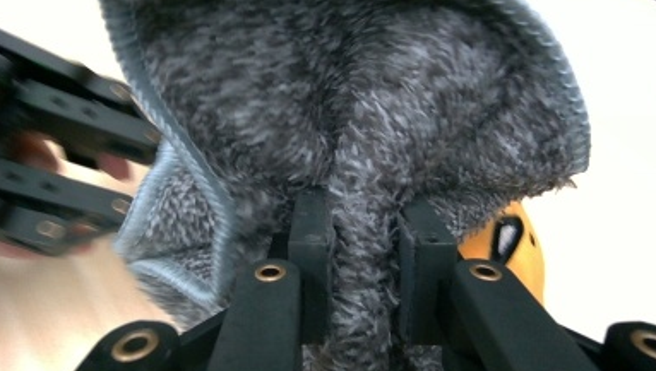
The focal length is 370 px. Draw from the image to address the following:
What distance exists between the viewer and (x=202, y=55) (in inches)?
3.22

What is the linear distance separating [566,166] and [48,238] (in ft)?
0.499

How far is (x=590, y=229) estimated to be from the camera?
0.743ft

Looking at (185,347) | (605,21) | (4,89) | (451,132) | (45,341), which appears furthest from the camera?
(605,21)

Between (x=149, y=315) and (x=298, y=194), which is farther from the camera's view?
(x=149, y=315)

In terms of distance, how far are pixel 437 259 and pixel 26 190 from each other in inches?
5.32

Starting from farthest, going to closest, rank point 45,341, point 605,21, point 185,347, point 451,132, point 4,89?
point 605,21
point 45,341
point 4,89
point 451,132
point 185,347

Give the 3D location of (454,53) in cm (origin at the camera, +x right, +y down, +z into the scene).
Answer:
(2.8, -2.9, 8.2)

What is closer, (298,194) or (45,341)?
(298,194)

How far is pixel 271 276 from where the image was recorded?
0.070m

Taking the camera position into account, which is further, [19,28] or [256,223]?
[19,28]

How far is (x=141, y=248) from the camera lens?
8.9 cm

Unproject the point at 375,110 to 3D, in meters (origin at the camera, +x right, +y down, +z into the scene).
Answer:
(0.011, -0.017, 0.085)

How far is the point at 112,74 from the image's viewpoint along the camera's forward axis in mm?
296

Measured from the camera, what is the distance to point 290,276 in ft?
0.223

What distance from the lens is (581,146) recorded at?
0.278 ft

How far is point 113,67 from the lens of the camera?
0.300 metres

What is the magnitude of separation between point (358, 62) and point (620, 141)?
26.0 centimetres

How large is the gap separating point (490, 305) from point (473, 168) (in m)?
0.040

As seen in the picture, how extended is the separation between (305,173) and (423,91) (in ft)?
0.110

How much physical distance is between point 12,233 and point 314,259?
10.6 cm

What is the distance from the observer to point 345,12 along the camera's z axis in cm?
8.6

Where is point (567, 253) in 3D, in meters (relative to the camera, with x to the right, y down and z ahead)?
(0.142, 0.041, 0.219)
